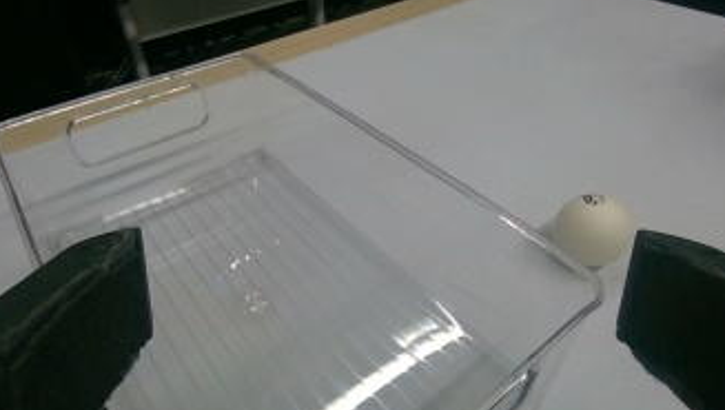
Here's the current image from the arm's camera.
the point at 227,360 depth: 23.8 centimeters
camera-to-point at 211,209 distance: 32.3 centimeters
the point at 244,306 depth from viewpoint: 26.3 centimeters
